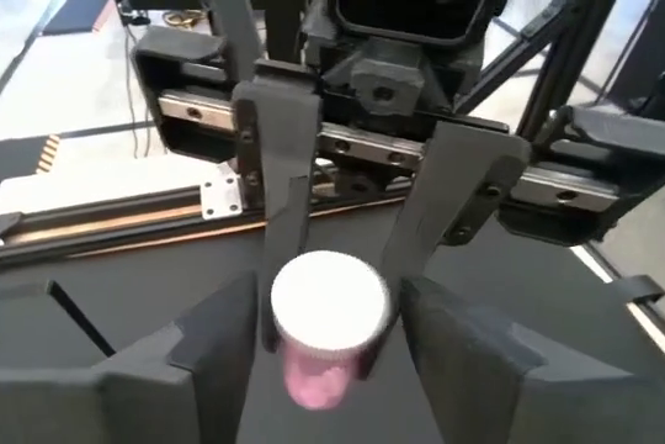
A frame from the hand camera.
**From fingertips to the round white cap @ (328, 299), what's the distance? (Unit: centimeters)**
1.6 centimeters.

